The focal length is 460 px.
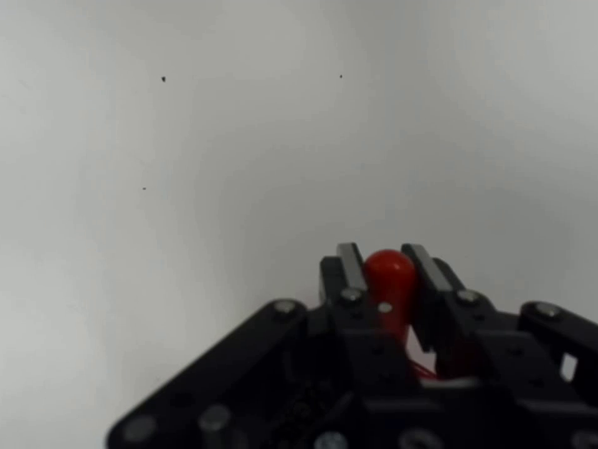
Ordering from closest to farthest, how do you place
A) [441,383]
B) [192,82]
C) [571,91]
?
[441,383] < [571,91] < [192,82]

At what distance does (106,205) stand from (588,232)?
249 mm

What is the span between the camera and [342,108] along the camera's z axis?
9.31 inches

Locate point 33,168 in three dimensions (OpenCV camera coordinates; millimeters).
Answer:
(-153, -32, 262)

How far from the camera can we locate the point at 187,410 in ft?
0.285

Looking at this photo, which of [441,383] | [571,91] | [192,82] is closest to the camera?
[441,383]

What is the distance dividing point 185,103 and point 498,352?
0.205 metres

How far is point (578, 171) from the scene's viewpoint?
220 mm

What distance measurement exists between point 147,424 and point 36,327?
0.218 metres

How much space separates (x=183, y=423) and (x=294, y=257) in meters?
0.159

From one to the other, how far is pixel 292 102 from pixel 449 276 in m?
0.136

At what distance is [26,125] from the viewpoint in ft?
0.862

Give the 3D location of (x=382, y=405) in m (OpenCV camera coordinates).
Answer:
(0.015, 0.033, 0.082)

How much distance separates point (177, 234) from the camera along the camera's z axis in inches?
9.81

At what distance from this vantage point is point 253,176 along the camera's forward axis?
243 millimetres

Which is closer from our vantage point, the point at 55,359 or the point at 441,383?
the point at 441,383

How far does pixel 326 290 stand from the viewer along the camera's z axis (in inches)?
5.44

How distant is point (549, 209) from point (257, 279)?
14.9 cm

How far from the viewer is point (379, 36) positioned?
9.20 inches

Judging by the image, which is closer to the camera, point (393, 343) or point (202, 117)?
point (393, 343)

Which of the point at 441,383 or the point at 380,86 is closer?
the point at 441,383

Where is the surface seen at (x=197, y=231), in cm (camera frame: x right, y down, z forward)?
(-5.5, 0.4, 24.8)

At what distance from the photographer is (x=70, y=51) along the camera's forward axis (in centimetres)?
25.9
